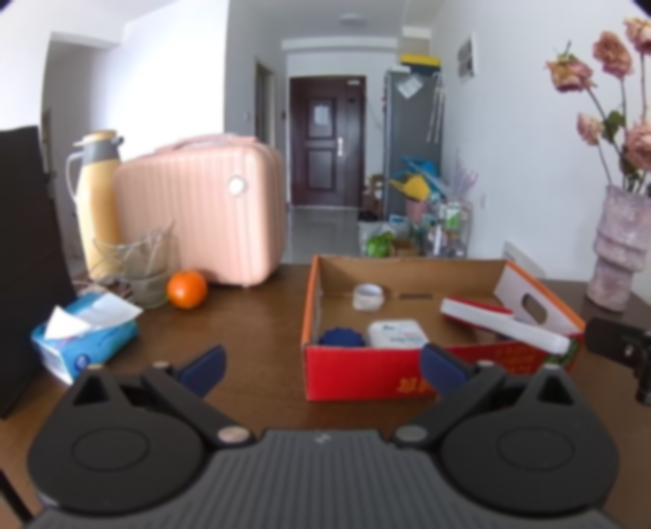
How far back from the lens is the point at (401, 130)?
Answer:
267.2 cm.
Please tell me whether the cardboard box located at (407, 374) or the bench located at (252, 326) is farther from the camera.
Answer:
The bench.
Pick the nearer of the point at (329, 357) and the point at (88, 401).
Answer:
The point at (88, 401).
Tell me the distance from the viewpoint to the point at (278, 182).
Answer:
48.8 cm.
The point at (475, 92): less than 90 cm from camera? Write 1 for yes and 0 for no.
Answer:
0
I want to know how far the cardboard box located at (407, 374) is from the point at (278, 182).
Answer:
36.5 cm.
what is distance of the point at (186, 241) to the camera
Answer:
47.1 cm.
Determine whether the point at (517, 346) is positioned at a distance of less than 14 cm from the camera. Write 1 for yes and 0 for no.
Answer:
0
